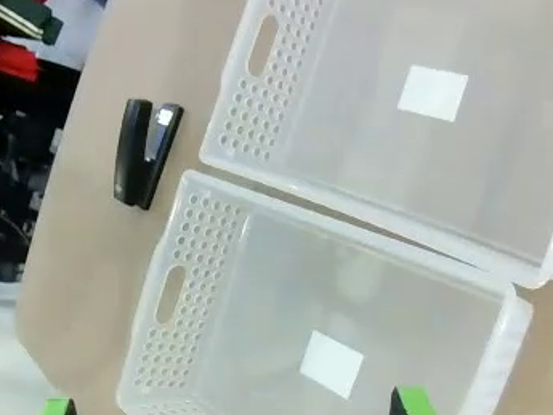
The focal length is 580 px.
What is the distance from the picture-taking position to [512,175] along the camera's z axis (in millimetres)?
354

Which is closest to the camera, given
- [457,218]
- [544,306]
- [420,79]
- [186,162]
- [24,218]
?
[544,306]

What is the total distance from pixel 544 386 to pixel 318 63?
0.315 metres

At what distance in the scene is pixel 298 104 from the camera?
0.495 metres

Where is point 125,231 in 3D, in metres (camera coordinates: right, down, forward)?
(-0.171, 0.027, 0.645)

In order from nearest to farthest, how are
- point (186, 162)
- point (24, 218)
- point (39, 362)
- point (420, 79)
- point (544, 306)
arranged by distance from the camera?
1. point (544, 306)
2. point (420, 79)
3. point (186, 162)
4. point (39, 362)
5. point (24, 218)

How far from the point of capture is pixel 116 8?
0.780m

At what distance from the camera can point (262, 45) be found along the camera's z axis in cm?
46.1

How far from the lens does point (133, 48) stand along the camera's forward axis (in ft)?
2.359

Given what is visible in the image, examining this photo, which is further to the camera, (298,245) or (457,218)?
(298,245)

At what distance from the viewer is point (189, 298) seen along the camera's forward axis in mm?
489

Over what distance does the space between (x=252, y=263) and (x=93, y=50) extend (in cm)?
47.7

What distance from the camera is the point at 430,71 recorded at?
41.2 centimetres

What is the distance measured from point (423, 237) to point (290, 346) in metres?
0.181

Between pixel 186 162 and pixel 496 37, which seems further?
pixel 186 162

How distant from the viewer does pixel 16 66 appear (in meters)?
1.575

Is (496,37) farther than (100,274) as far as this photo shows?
No

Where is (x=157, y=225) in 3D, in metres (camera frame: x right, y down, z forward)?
(-0.125, 0.018, 0.605)

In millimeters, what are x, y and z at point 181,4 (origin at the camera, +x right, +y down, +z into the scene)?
(-110, -245, 663)

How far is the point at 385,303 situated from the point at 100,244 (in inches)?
15.84

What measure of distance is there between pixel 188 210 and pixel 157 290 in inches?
2.79

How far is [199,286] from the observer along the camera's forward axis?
0.492 metres

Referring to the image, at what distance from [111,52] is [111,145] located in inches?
5.96
